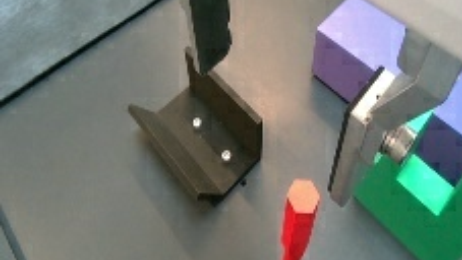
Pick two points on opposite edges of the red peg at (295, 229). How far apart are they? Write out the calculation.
Physical size ≈ 2.1 cm
Opposite edges: (283, 227), (311, 233)
Size in the image = √((311 - 283)² + (233 - 227)²) = 29 px
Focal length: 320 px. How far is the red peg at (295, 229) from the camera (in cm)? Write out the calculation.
Depth = focal length · physical size / size in the image = 320 · 2.1 / 29 = 23.2 cm
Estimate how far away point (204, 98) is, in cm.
37.7
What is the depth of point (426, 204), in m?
0.266
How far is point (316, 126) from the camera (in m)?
0.373
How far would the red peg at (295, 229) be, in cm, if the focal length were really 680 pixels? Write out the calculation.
Depth = focal length · physical size / size in the image = 680 · 2.1 / 29 = 49.2 cm
